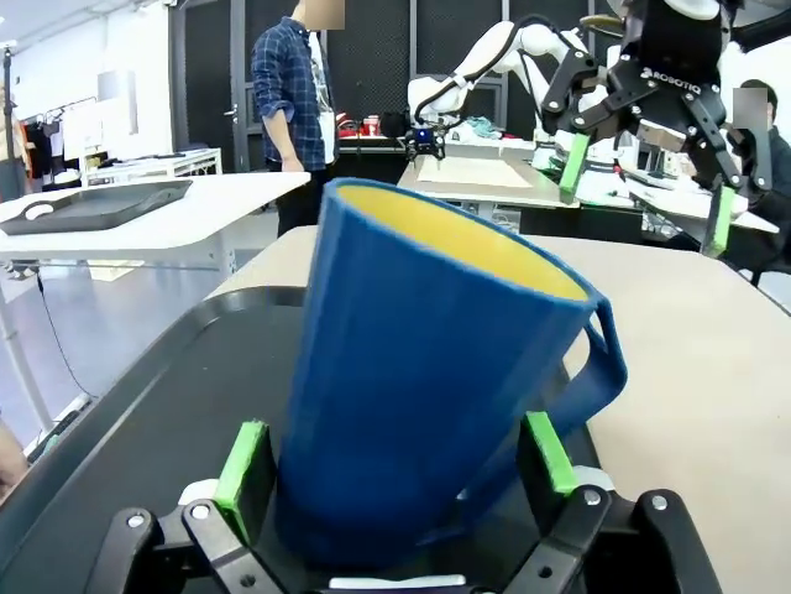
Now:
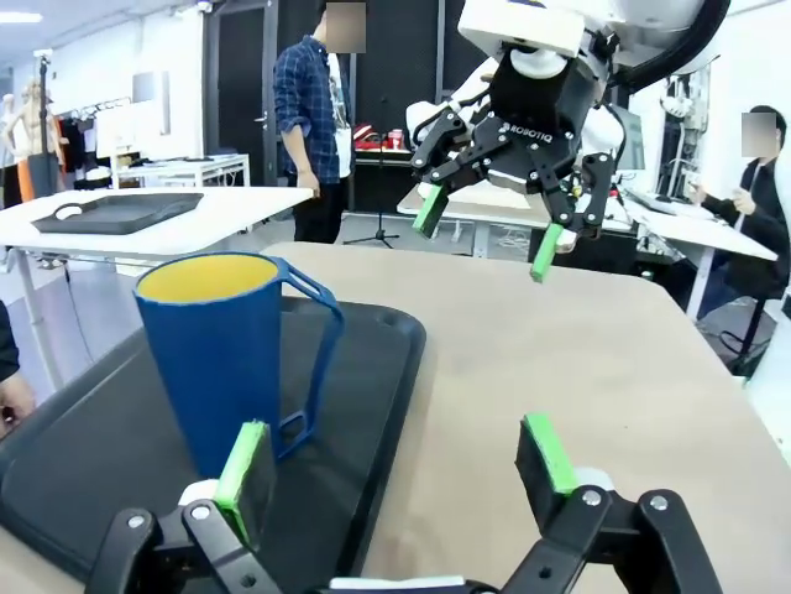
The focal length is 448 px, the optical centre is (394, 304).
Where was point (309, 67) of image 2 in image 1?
[291, 48]
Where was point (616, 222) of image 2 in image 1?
[621, 198]
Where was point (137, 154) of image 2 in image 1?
[106, 154]
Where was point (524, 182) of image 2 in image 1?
[683, 137]
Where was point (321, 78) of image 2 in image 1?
[303, 60]
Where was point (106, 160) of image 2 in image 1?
[75, 162]
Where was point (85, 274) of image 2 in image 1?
[58, 282]
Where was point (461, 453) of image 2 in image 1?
[661, 480]
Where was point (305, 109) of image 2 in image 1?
[288, 93]
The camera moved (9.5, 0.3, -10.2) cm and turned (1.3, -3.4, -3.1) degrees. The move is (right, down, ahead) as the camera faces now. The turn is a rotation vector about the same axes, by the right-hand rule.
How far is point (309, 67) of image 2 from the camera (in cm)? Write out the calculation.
Match in image 1: (291, 48)
Lens distortion: too large to triangulate
Depth ≈ 163.9 cm
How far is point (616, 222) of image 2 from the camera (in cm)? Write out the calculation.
Match in image 1: (621, 198)
Lens distortion: too large to triangulate
Depth ≈ 146.8 cm
